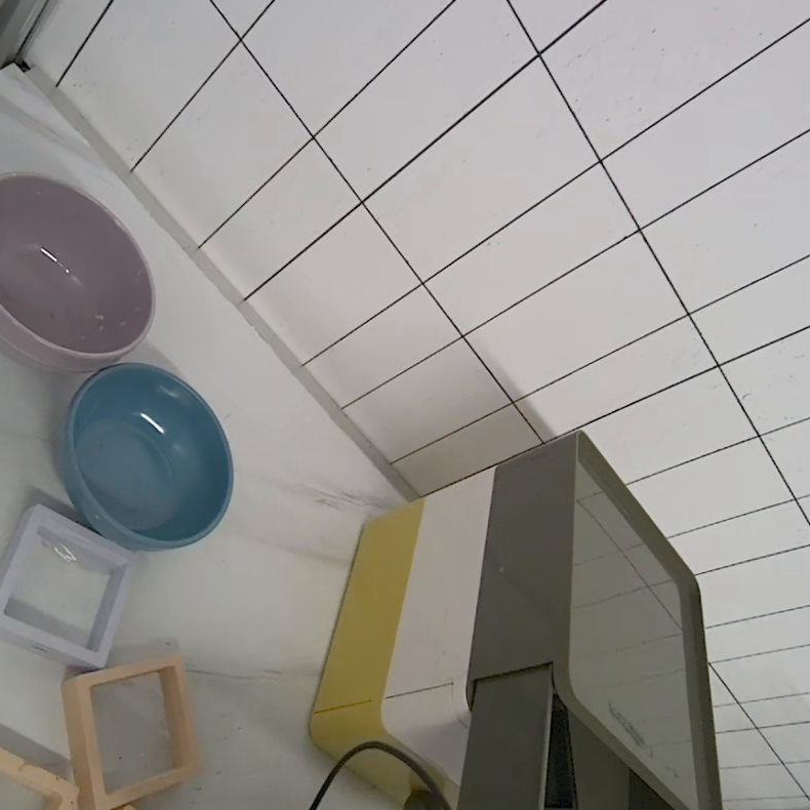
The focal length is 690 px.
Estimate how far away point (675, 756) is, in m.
0.45
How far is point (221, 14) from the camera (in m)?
0.49
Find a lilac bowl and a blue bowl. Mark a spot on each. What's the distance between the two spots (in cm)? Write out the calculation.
Lilac bowl: at (56, 287), depth ≈ 45.7 cm
Blue bowl: at (145, 449), depth ≈ 48.5 cm
Difference across the image ≈ 11.2 cm
Depth difference = 48.5 - 45.7 = 2.8 cm
Distance = sqrt(difference across the image^2 + depth difference^2) = sqrt(11.2^2 + 2.8^2) = 11.5 cm
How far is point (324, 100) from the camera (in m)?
0.51
